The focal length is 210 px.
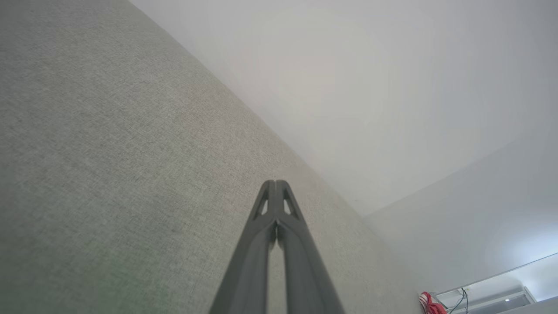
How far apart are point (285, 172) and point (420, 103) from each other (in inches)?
19.36

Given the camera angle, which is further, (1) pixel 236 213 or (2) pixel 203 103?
(2) pixel 203 103

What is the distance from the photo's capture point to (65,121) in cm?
16.2

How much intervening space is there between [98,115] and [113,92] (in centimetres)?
3.9

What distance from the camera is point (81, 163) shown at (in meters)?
0.154

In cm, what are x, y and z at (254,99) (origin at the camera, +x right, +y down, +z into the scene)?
(-6.8, -14.5, 62.0)

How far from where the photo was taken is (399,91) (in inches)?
22.99

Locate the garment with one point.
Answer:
[431,305]

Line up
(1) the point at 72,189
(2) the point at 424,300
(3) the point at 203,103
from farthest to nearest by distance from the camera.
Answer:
(2) the point at 424,300 > (3) the point at 203,103 > (1) the point at 72,189

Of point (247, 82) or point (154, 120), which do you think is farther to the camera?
point (247, 82)

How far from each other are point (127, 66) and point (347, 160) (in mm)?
641

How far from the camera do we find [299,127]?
2.172ft

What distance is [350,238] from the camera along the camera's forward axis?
38.6 centimetres

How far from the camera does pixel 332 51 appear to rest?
54.2 cm

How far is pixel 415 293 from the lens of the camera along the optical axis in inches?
19.09

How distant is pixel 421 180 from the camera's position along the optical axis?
75.0cm

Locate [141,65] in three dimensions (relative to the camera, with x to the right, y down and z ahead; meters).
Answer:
(-0.173, -0.107, 0.268)

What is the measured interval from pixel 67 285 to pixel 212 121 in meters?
0.221
